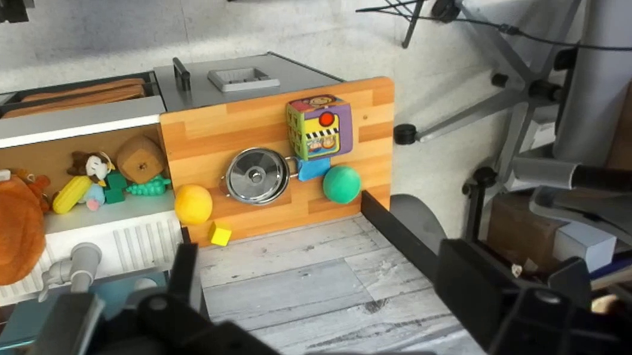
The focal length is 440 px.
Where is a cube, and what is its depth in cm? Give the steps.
Location: (319, 114)
Edge pixels: (288, 131), (352, 121)
Apparent size = √((352 − 288)² + (131 − 121)²) = 65 px
Actual size ≈ 10.2 cm
Depth = focal length × actual size / apparent size = 440 × 10.2 / 65 = 69.0 cm
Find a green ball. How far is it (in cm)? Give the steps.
Location: (343, 178)
Edge pixels: (323, 184), (360, 184)
Apparent size = 360 − 323 = 37 px
Actual size ≈ 6.2 cm
Depth = focal length × actual size / apparent size = 440 × 6.2 / 37 = 73.7 cm
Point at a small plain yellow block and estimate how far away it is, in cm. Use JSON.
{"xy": [220, 232], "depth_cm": 75.6}
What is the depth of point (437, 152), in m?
1.484
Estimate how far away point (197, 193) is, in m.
0.692
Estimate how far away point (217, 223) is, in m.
0.764
